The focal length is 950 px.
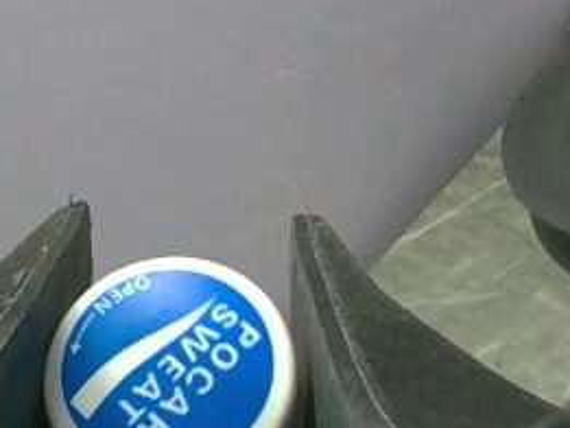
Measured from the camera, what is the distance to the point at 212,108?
0.66 meters

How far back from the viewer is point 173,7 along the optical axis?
2.013 ft

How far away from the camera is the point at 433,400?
7.9 centimetres

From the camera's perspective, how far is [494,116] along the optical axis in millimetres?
821

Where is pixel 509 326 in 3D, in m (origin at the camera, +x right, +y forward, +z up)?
(0.153, 0.674, -0.075)

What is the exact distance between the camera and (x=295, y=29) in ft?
2.21

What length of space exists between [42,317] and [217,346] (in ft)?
0.07

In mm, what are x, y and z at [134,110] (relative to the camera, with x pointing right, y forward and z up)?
(-101, 625, 70)

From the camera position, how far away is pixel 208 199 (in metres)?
0.69

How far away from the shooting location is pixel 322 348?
95 mm

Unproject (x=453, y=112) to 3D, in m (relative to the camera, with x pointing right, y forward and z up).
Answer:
(0.138, 0.792, 0.086)

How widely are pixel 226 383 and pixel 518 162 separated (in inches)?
23.15

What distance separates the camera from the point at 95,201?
0.64 meters

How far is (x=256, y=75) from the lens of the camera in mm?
669
